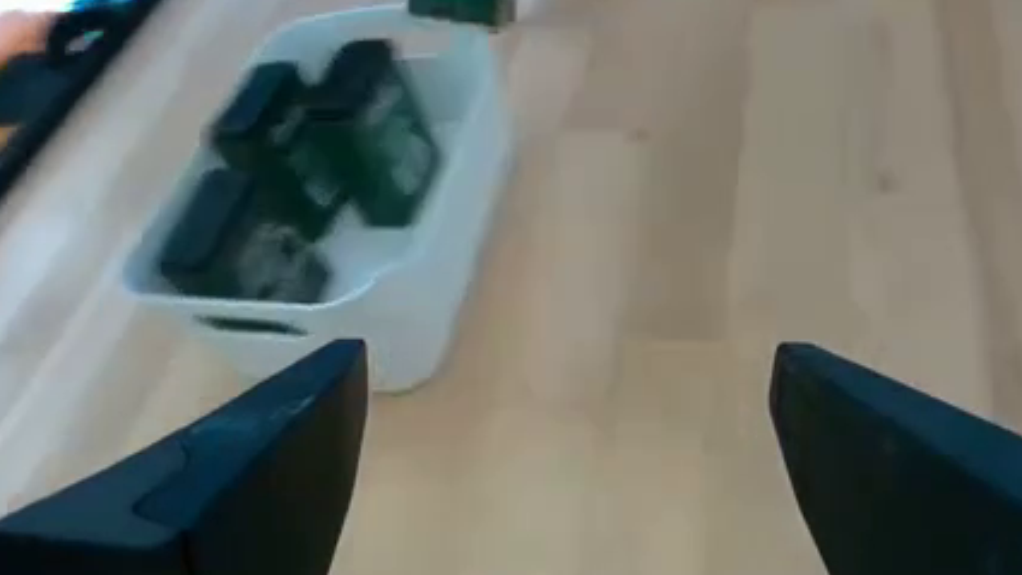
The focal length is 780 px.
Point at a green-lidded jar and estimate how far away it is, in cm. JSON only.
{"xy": [369, 126], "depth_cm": 37.7}
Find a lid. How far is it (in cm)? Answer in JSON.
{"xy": [220, 198], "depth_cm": 35.0}
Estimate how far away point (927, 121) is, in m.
0.365
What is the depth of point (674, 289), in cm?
34.9
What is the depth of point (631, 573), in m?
0.278
